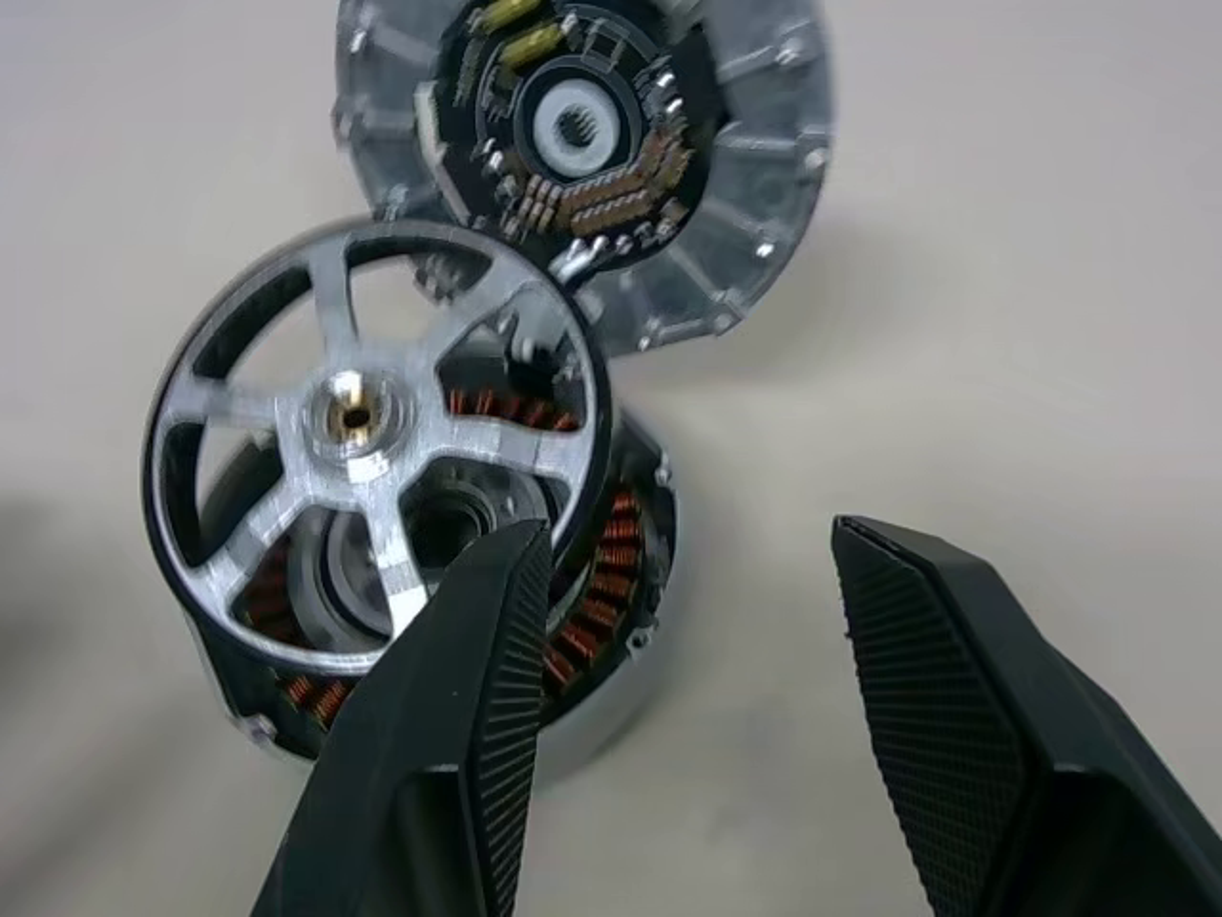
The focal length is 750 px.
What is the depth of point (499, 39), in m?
0.132
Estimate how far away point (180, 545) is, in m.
0.122
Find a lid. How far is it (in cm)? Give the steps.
Position in the image: (642, 142)
Edges: (359, 177), (821, 177)
Apparent size = 821 - 359 = 462 px
Actual size ≈ 9.0 cm
Depth = focal length * actual size / apparent size = 750 * 9.0 / 462 = 14.6 cm
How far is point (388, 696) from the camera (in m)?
0.067
